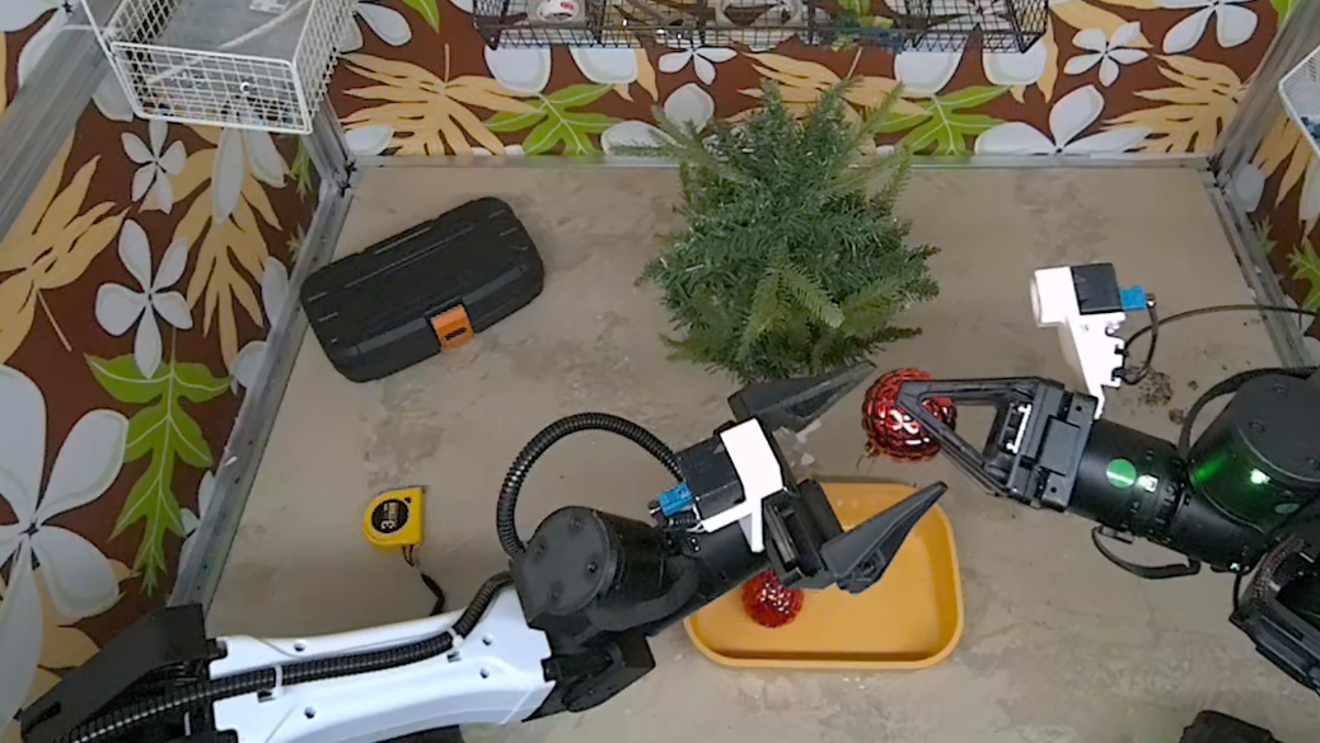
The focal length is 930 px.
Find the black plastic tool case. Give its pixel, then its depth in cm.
(397, 299), 102.4 cm
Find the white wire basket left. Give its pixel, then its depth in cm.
(225, 5), 87.2 cm
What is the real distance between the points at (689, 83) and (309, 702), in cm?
85.3
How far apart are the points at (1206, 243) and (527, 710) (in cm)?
99.8
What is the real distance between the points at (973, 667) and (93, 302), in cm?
83.4
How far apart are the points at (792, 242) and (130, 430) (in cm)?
62.2
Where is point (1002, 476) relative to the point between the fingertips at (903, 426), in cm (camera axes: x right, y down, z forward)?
4.5, 1.8, -4.5
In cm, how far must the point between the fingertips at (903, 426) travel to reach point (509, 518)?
22.7
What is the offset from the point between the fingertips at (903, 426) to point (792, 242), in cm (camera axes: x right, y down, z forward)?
-4.9, -11.0, 24.4
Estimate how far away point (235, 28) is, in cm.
85.3
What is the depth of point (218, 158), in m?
0.996
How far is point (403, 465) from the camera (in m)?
0.964
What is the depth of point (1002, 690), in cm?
82.6
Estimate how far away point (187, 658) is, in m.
0.444
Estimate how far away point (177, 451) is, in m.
0.921
